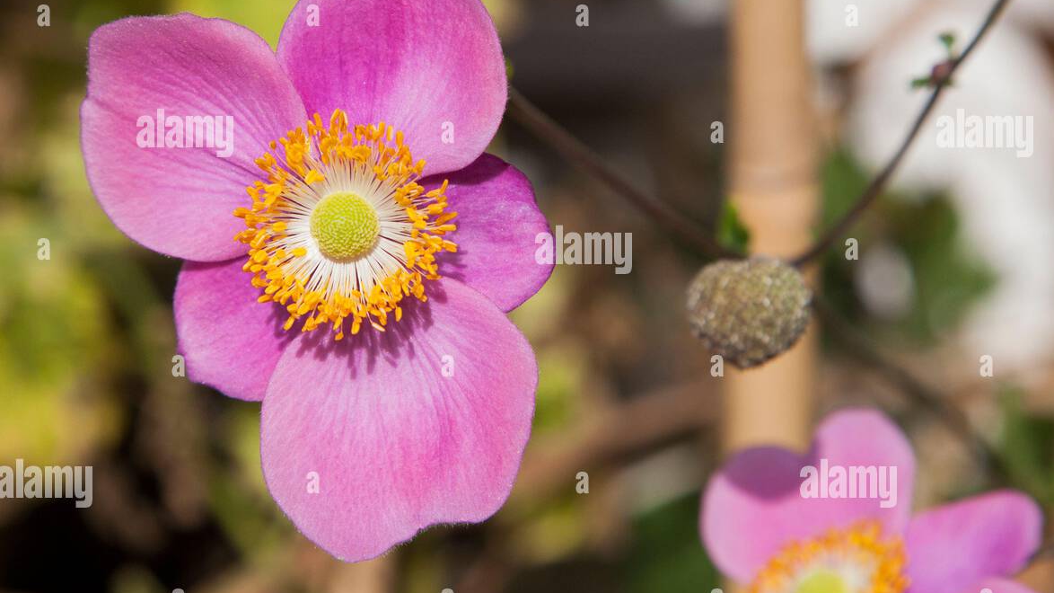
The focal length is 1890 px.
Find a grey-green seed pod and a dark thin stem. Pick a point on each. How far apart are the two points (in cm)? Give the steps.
Grey-green seed pod: pixel (748, 309), depth ≈ 17.6 cm
Dark thin stem: pixel (930, 101), depth ≈ 18.1 cm
Offset in the image plane ≈ 2.7 cm
Depth offset = 18.1 - 17.6 = 0.5 cm
Straight-line distance = sqrt(offset in the image plane^2 + depth offset^2) = sqrt(2.7^2 + 0.5^2) = 2.7 cm
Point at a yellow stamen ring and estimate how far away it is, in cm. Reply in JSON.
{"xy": [342, 225], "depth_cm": 19.4}
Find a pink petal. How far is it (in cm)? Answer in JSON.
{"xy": [400, 424], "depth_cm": 18.9}
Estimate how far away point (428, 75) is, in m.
0.183
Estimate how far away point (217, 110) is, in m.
0.183
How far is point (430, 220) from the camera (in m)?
0.189
